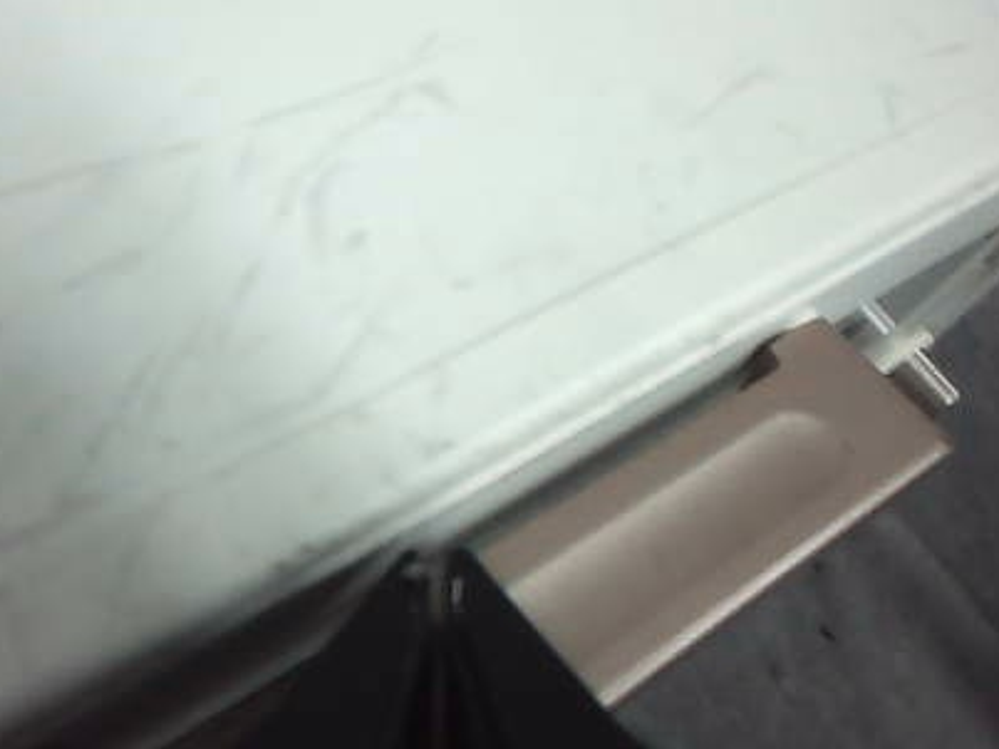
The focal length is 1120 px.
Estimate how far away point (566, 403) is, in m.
0.131
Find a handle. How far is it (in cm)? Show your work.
Pixel: (730, 512)
Endpoints: (663, 434), (773, 581)
Size in pixels = √((773 - 663)² + (581 - 434)²) = 184 px
Actual size ≈ 2.2 cm
Depth = focal length · actual size / size in pixels = 1120 · 2.2 / 184 = 13.4 cm
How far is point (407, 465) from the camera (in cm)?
12.1
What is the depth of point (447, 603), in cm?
10.4
